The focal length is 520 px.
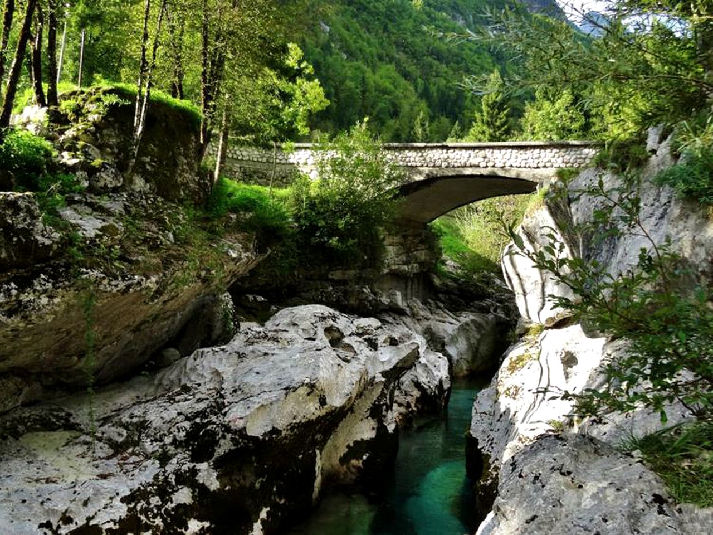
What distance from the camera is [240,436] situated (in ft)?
23.4

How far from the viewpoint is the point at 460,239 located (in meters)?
39.2

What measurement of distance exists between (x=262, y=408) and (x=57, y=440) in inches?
104

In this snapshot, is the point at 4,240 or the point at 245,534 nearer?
the point at 4,240

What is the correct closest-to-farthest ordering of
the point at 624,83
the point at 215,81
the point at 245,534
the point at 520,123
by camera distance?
the point at 624,83 < the point at 245,534 < the point at 215,81 < the point at 520,123

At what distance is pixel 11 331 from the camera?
5.98 m

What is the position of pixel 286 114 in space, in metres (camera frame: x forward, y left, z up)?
(21.30, 2.85, 6.23)

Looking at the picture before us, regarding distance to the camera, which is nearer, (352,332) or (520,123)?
(352,332)

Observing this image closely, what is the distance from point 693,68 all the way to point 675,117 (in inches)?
12.4

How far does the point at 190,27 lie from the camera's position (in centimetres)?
1191

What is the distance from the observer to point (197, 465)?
677 cm

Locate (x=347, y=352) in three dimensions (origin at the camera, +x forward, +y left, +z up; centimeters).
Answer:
(1030, 17, -167)

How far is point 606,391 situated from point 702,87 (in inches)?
77.8

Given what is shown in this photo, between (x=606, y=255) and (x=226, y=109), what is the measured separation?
983 centimetres

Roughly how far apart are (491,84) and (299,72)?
84.0 ft

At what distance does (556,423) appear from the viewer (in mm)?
8049

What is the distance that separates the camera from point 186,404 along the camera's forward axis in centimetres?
765

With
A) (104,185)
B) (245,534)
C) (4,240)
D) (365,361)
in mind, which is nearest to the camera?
(4,240)

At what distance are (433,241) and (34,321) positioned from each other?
22.0 m

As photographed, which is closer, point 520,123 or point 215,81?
point 215,81

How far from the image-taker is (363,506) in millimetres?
9062

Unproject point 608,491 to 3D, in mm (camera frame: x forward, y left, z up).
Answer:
(3364, -1621, -1443)

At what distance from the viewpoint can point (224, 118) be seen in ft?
47.9
